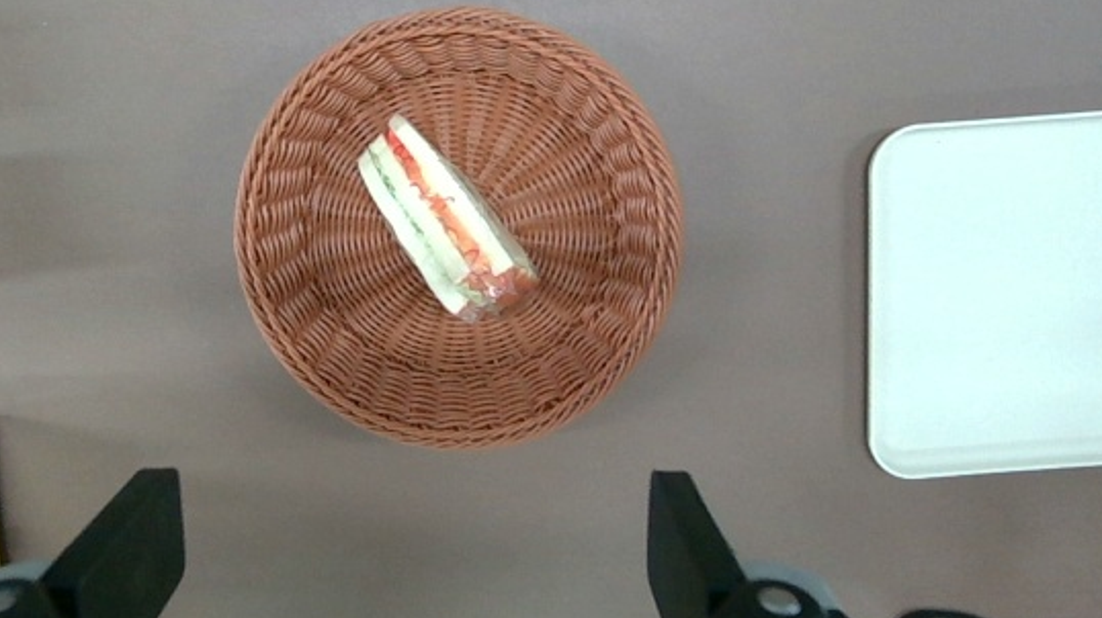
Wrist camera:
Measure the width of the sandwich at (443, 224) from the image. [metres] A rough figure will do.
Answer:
about 0.05 m
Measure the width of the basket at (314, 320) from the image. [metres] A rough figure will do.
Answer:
about 0.29 m
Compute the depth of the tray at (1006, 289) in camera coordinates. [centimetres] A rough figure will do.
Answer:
about 58 cm
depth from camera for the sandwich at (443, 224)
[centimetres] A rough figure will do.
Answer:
about 48 cm
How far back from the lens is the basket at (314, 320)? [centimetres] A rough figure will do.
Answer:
about 56 cm
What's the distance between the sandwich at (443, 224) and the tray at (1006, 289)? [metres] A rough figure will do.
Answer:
about 0.42 m
